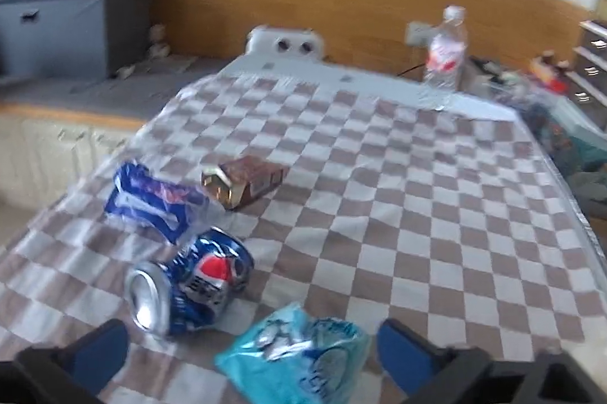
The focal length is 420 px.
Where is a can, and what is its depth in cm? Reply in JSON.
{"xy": [180, 296], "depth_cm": 29.9}
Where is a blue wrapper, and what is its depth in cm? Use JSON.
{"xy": [296, 367], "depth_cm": 26.0}
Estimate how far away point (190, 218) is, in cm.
39.2
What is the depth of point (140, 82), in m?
1.363
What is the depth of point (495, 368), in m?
0.078
